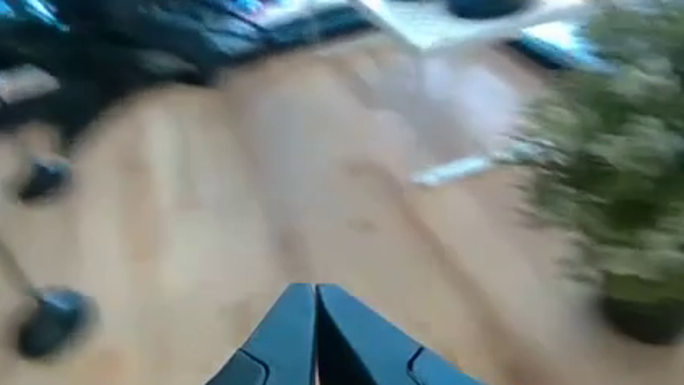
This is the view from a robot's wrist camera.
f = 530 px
Could you check which is nearer to the camera, point (548,190) or point (519,109)?
point (548,190)
Report the depth value at point (26,160). Use millimetres.
607 mm
Depth comparison between point (86,31) and point (440,46): which is farther?
point (440,46)
Point (101,105) is how far from the camera? Use millimetres.
360 mm
Tell me how far into the scene point (251,73) sits, measured from the camera. Use millimetres.
712 mm
